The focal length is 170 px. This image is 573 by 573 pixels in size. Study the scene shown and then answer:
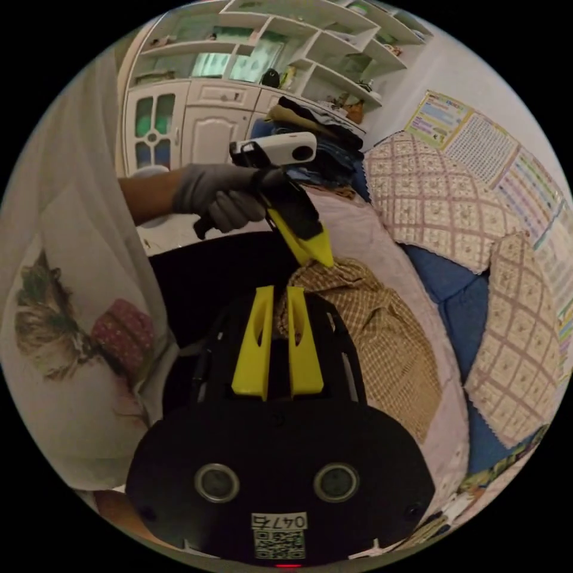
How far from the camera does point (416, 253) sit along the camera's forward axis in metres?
0.69

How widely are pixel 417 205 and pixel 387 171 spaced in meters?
0.33

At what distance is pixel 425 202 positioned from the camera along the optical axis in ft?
2.07

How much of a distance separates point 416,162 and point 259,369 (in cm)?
127.3

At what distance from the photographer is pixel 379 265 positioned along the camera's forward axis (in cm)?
59.4

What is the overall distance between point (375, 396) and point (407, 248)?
0.75 metres

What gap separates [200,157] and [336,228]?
56.98 inches

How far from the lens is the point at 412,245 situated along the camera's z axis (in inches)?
27.66

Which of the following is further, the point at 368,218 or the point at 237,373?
the point at 368,218

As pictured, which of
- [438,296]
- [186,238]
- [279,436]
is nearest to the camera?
[279,436]

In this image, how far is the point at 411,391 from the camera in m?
0.36

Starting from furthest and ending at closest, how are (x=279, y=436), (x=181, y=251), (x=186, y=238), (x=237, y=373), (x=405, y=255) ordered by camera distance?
(x=186, y=238), (x=405, y=255), (x=181, y=251), (x=237, y=373), (x=279, y=436)

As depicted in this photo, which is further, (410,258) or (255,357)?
(410,258)

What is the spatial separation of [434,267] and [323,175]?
0.73 meters

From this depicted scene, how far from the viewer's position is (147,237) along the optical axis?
0.99 meters

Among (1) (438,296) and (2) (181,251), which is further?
(1) (438,296)

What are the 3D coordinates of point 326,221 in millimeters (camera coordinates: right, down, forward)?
(148, -269, 619)

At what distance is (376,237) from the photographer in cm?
71.4

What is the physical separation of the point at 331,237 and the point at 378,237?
33.0 cm

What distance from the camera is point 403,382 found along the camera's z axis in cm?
36.4

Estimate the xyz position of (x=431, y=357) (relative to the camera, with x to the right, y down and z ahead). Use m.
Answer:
(0.493, 0.233, 0.427)

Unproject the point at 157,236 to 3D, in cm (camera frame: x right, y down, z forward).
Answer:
(-101.6, -41.0, 102.7)

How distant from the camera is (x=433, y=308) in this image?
63.8cm
